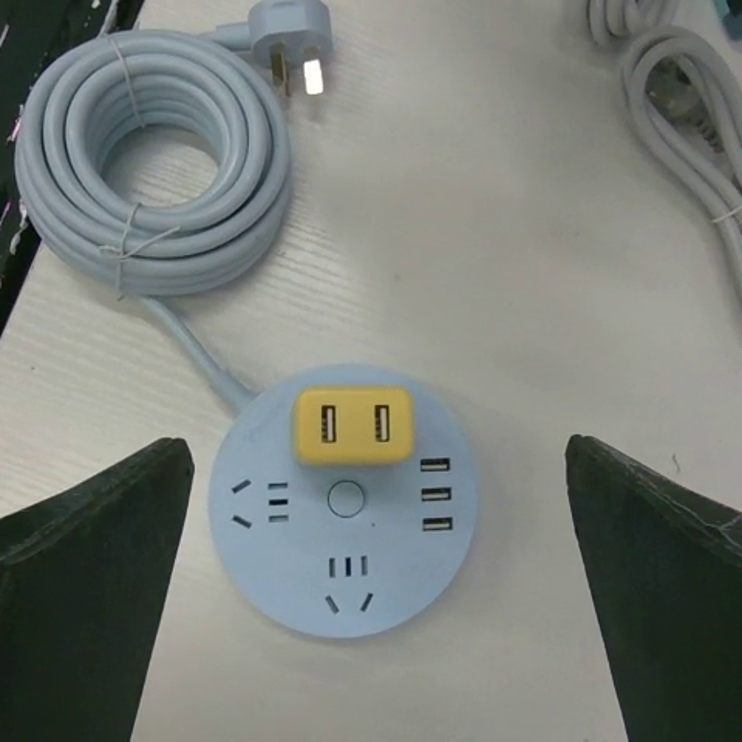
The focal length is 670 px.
how far from the socket are the gripper tips right now -> About 12.4cm.
if the hand moves 9cm straight ahead, does it still fall short of the plug -> No.
Gripper pointing at the plug with under 3.3cm of offset from its axis? -> No.
